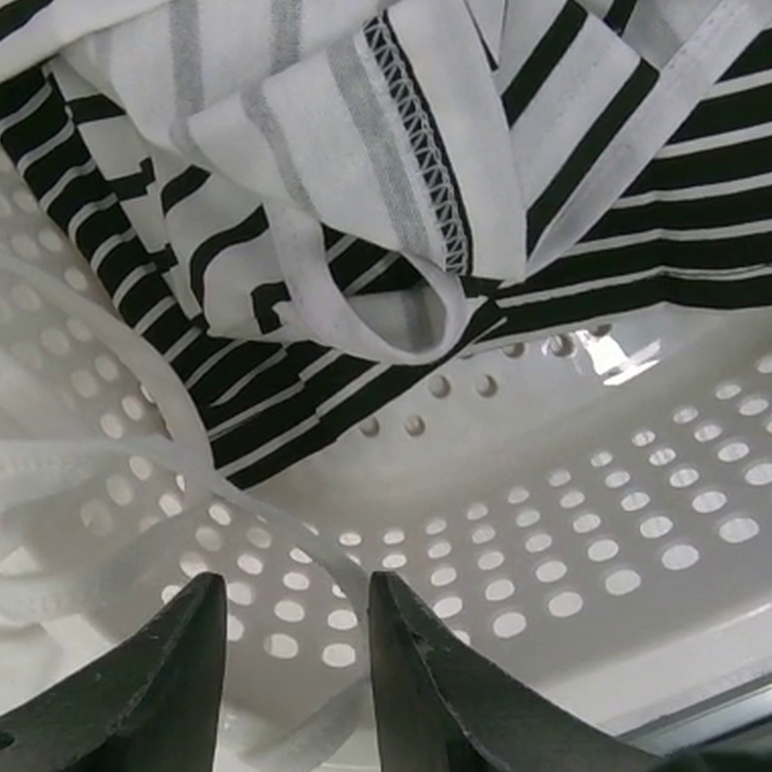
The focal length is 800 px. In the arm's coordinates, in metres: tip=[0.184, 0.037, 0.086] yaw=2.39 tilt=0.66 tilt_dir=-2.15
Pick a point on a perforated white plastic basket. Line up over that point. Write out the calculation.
Perforated white plastic basket: pixel (661, 535)
Where the gripper would land: (318, 529)
Gap right in the picture: about 0.070 m
Gap up in the picture: about 0.008 m
Picture right, in the arm's axes = (cos(yaw), sin(yaw)) = (cos(2.39), sin(2.39)) = (-0.731, 0.683)
Picture up, in the arm's axes = (-sin(yaw), cos(yaw)) = (-0.683, -0.731)
Move = gap right * picture right + gap up * picture up = 0.070 * (-0.731, 0.683) + 0.008 * (-0.683, -0.731) = (-0.057, 0.042) m
Goal = tip + move = (0.184, 0.037) + (-0.057, 0.042) = (0.127, 0.079) m
Distance to move = sqrt((-0.057)^2 + 0.042^2) = 0.071 m
Lined up to begin with (within 0.02 m)? 0.071 >= 0.02, so no
